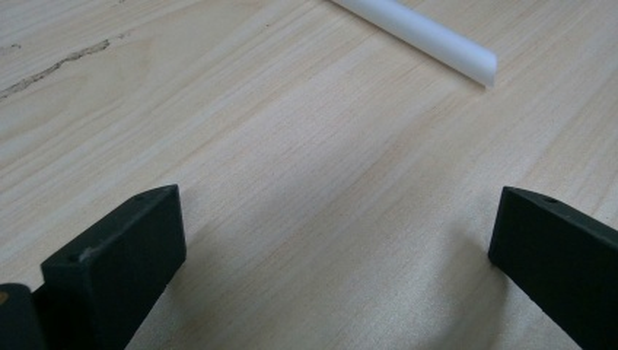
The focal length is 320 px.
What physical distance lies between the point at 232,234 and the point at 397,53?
0.101m

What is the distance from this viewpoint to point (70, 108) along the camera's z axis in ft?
0.399

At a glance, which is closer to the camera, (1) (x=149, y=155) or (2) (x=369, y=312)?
(2) (x=369, y=312)

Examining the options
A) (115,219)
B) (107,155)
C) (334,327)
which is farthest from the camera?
(107,155)

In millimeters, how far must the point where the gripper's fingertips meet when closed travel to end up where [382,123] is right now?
32

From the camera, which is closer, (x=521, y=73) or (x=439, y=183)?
(x=439, y=183)

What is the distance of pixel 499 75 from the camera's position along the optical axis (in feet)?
0.427

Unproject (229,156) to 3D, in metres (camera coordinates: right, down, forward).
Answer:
(-0.028, -0.006, 0.112)

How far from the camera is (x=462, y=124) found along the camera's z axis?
119mm

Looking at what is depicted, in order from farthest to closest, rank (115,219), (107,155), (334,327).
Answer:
(107,155) > (334,327) > (115,219)

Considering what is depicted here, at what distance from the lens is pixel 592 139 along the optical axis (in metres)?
0.116

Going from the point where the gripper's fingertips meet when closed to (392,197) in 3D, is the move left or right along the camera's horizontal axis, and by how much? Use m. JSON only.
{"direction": "right", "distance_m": 0.018}

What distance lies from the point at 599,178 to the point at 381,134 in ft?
0.250

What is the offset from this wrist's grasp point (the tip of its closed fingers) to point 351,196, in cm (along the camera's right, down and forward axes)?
(0.4, 0.1, -0.7)

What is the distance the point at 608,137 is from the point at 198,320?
0.508 feet

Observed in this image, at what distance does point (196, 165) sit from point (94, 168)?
36 mm

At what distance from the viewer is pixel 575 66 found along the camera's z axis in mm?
132

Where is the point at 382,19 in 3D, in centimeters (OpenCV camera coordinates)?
(3.3, -6.8, 13.8)

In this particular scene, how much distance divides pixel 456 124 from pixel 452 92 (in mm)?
16

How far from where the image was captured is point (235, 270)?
0.095m

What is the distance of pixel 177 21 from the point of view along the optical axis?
14.4cm

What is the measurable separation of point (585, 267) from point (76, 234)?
0.132m

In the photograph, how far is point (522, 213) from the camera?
7.5 centimetres

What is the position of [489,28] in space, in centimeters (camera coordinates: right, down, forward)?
(8.3, -6.7, 14.3)

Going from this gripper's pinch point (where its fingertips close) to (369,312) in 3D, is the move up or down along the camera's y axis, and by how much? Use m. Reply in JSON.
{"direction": "down", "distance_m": 0.033}

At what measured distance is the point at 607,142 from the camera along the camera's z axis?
4.54 inches
